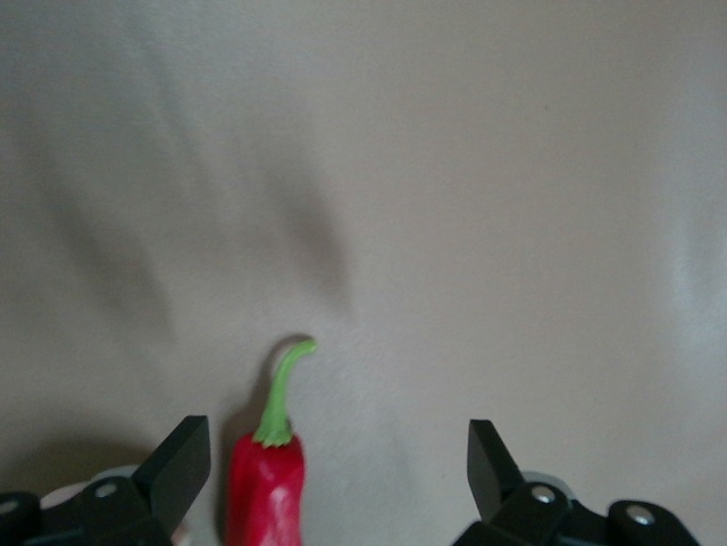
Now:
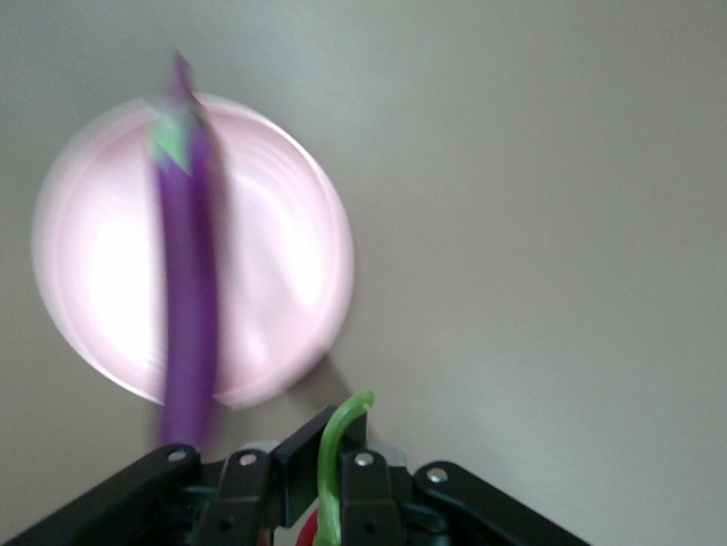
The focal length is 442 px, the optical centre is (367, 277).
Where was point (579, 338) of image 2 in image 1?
out of view
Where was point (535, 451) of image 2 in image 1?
[343, 68]
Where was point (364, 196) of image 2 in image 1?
out of view
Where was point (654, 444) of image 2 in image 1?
[500, 102]
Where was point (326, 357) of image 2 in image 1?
out of view
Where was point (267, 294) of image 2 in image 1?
out of view
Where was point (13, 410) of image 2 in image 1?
out of view
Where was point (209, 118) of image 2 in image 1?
out of view
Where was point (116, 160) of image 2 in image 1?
out of view
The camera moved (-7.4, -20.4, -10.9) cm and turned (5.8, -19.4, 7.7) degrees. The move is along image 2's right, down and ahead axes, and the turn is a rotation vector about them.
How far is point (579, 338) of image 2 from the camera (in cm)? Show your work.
Match in image 1: out of view, so can't triangulate
Depth: about 31.2 cm
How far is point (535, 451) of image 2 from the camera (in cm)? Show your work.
Match in image 1: (343, 68)
Lens distortion: small
With the camera's turn undone = (343, 68) rotated by (-5.8, 19.4, -7.7) degrees = (468, 110)
Shift in y = 110 - 451 = -341 px
Pixels from centre = 110 - 277 = -167 px
Depth = (focal length * move down - pixels from centre * move ahead) / shift = (442 * (-20.4) - (-167) * (-10.9)) / (-341) = (-9016.8 - 1820.3) / (-341) = -10837.1 / (-341) = 31.8 cm
